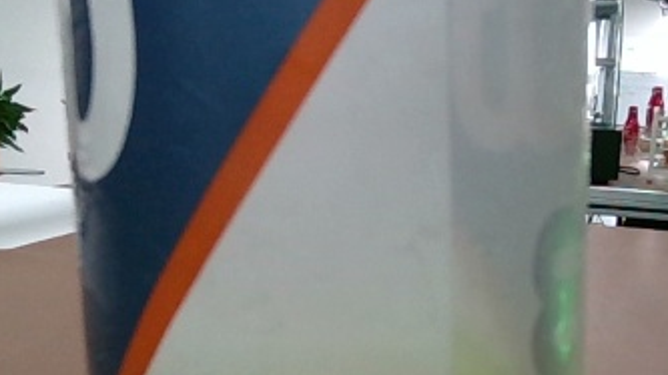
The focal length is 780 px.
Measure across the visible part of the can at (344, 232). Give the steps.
Actual size ≈ 6.2 cm
Opposite edges: (81, 232), (582, 232)
Size in the image = 582 - 81 = 501 px
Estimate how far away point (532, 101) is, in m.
0.090
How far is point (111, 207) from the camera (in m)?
0.090
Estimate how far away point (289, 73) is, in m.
0.082
